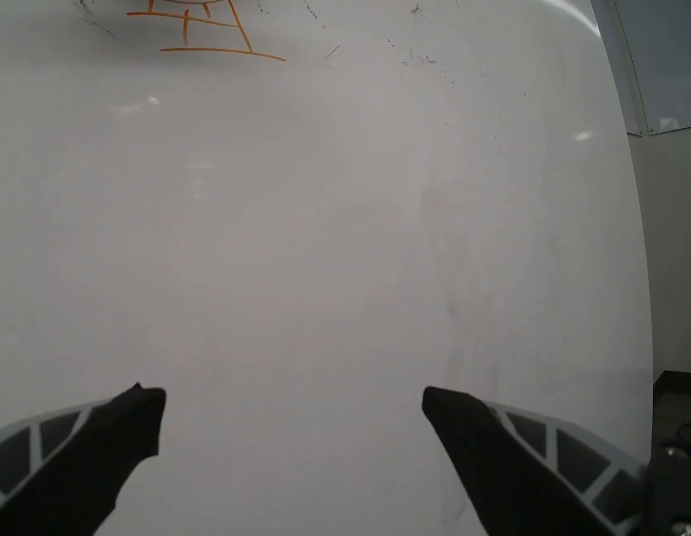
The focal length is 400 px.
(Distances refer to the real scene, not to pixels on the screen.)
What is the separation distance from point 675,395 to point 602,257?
1.747 m

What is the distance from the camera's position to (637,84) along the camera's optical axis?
5.682ft

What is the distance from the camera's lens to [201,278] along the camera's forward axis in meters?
0.269

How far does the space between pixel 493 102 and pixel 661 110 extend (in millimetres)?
1806

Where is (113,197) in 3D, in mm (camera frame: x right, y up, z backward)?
(-147, 47, -238)

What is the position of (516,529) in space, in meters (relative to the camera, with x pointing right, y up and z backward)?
(0.034, -0.051, -0.073)

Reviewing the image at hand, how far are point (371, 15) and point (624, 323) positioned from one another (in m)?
0.691

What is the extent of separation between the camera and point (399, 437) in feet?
1.209

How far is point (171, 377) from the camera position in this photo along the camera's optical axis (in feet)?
0.821

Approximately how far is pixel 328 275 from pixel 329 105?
0.483 ft

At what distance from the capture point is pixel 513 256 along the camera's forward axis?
1.656 ft

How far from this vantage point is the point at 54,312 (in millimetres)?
211

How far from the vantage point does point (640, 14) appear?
64.40 inches

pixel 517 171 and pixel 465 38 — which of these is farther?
pixel 517 171

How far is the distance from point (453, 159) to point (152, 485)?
415mm

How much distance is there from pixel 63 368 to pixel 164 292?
78 millimetres

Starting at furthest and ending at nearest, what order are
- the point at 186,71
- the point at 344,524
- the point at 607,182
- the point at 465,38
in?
the point at 607,182 → the point at 465,38 → the point at 344,524 → the point at 186,71

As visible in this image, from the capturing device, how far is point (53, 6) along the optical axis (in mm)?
218

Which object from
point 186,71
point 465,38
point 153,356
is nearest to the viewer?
point 153,356

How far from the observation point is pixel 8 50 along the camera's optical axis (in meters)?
0.201

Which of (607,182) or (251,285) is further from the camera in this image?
(607,182)

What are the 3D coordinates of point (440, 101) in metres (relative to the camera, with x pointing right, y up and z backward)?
(0.104, 0.180, -0.441)
